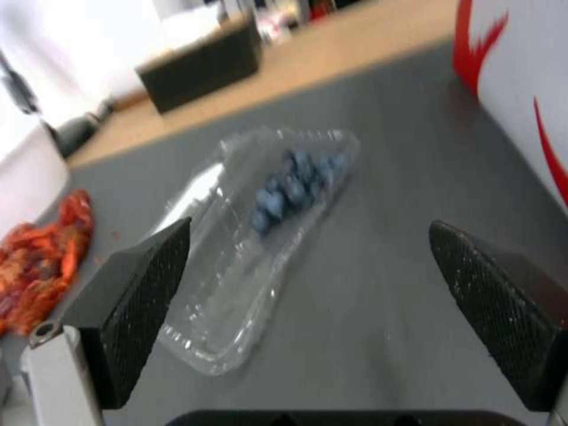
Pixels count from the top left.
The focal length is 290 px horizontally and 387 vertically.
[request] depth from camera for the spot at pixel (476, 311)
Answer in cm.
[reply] 9.4 cm, roughly.
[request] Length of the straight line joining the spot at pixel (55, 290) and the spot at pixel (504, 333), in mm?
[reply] Close to 404 mm.
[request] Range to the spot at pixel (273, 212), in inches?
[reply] About 11.6 in from the camera.
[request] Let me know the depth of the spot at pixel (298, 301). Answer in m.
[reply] 0.237 m, roughly.
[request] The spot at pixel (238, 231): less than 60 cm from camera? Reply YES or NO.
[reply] YES.
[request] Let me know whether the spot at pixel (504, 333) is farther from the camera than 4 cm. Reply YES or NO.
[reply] YES.
